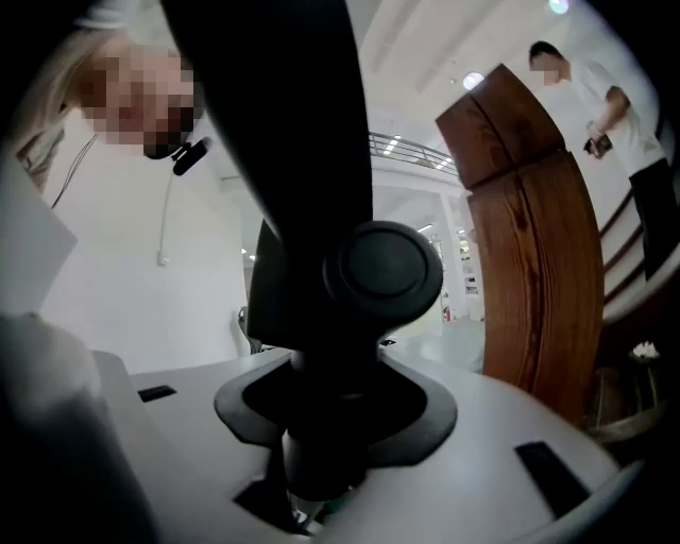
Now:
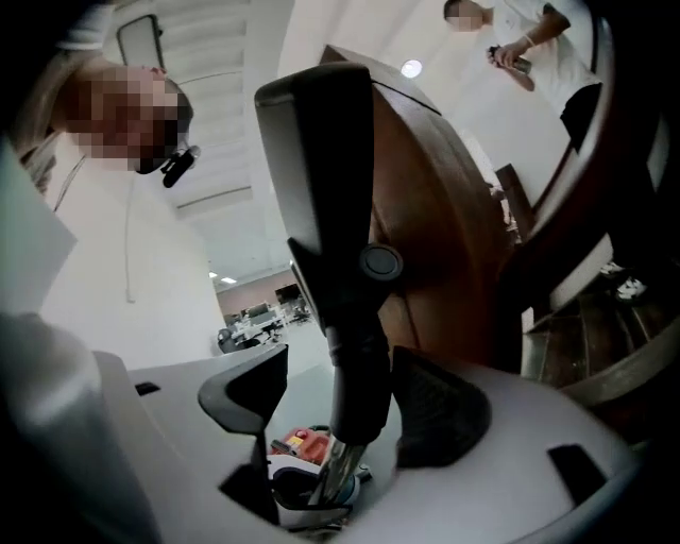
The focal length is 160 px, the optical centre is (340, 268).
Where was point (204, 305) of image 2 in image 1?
[231, 278]
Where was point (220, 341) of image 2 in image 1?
[241, 318]
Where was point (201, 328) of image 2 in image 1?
[224, 301]
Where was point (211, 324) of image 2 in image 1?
[234, 298]
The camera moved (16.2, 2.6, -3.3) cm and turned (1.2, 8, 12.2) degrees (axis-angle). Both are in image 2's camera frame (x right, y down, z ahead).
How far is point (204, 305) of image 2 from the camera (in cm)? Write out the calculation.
Same point in image 1: (231, 278)
Lens distortion: too large to triangulate
Depth by eye ≈ 192.9 cm
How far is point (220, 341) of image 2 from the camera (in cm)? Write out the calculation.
Same point in image 1: (241, 318)
Lens distortion: too large to triangulate
Depth by eye ≈ 167.6 cm
